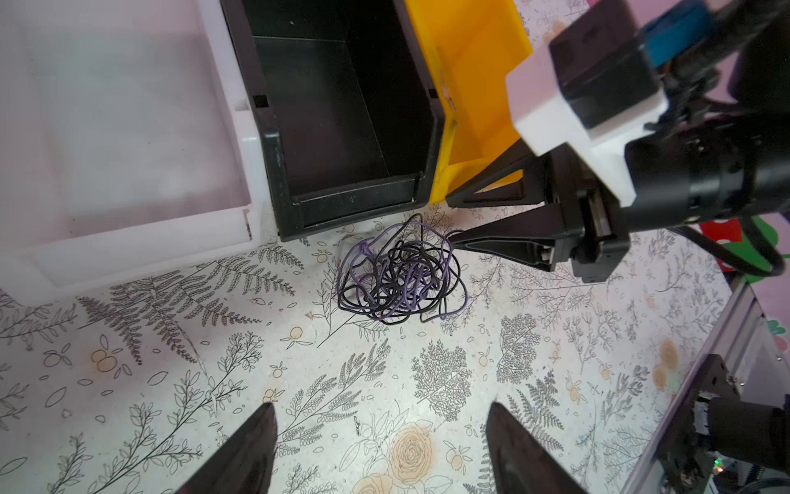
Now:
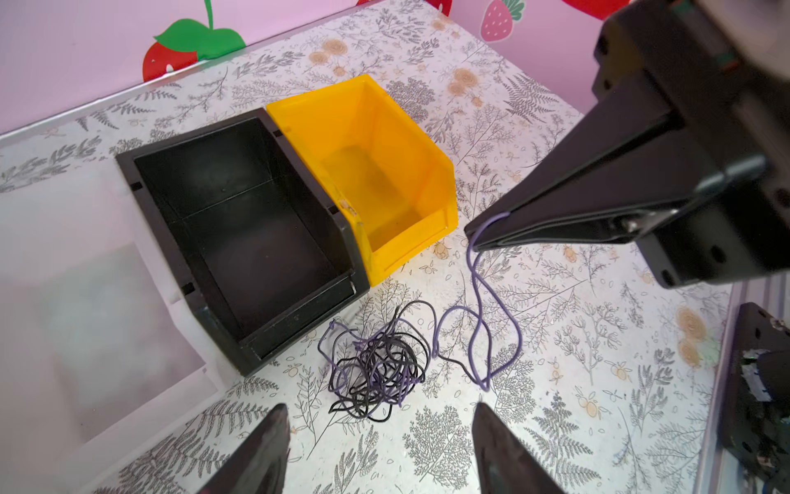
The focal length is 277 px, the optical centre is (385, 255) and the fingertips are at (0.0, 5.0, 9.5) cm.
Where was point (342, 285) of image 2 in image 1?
[404, 187]
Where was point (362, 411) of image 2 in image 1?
[379, 314]
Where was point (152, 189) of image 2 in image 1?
out of view
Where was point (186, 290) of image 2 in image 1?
[257, 103]
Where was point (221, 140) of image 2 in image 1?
out of view
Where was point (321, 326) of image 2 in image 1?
[364, 222]
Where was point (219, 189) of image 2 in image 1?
[289, 21]
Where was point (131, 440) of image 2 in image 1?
[132, 257]
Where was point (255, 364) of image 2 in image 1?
[296, 230]
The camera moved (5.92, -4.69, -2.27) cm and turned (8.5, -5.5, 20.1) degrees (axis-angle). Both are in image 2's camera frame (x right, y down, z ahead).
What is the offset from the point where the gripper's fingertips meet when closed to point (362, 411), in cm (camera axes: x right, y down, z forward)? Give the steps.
Match in image 1: (379, 314)
Lens distortion: small
Corrected for the turn = (379, 314) rotated by (-8.5, 5.5, -20.1) degrees = (435, 352)
Shift in x = 435 − 362 = 73 px
Pixels from centre = 435 − 385 = 50 px
Depth = (focal length × move right − pixels from centre × move ahead) / shift = (277 × 5.92 − 50 × (-2.27)) / 73 = (1639.84 − (-113.5)) / 73 = 1753.34 / 73 = 24.0 cm
Right of the camera ≈ -2.0 cm
Down from the camera ≈ 12.6 cm
Offset = (right, down, depth) − fingertips = (-2.0, 12.6, 24.0) − (0.0, 5.0, 9.5) = (-2.0, 7.6, 14.5) cm
Would the fingertips close on that exact spot? no
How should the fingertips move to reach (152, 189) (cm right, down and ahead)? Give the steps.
Match in image 1: out of view, so can't triangulate
Depth ≈ 21.7 cm
Right of the camera ≈ -18.3 cm
Down from the camera ≈ -4.9 cm
Offset = (right, down, depth) − fingertips = (-18.3, -4.9, 21.7) − (0.0, 5.0, 9.5) = (-18.3, -9.9, 12.2) cm
Would the fingertips close on that exact spot? no
